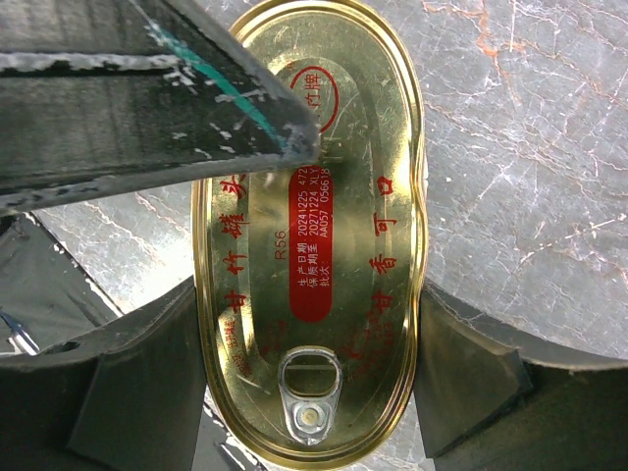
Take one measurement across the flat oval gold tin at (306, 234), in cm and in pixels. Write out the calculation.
Physical span ≈ 7.2 cm
Opposite edges: (193, 236), (426, 233)
Span in the image = √((426 - 193)² + (236 - 233)²) = 233 px
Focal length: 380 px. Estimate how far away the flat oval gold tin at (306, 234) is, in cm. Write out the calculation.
Distance from the camera = focal length · physical span / span in the image = 380 · 7.2 / 233 = 11.7 cm
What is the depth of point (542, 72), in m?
0.24
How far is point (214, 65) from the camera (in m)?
0.08
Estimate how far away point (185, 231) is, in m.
0.26
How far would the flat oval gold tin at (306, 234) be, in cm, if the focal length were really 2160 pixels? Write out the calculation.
Distance from the camera = focal length · physical span / span in the image = 2160 · 7.2 / 233 = 66.7 cm
